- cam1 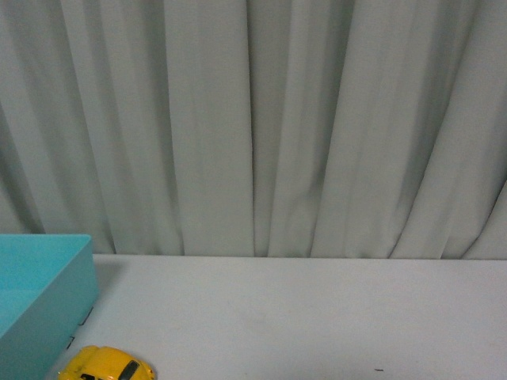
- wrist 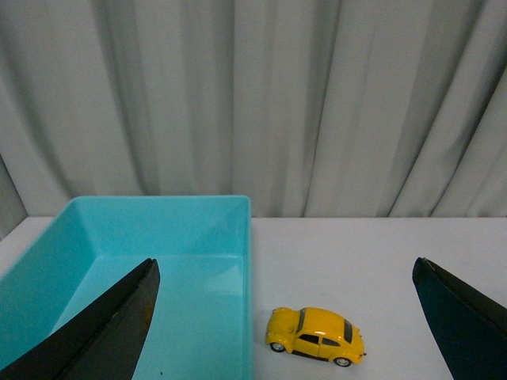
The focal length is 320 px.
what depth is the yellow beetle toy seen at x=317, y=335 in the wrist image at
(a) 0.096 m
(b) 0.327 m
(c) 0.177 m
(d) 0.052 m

(b) 0.327 m

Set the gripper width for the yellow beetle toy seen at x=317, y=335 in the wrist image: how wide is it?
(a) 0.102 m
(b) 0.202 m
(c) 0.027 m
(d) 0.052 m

(d) 0.052 m

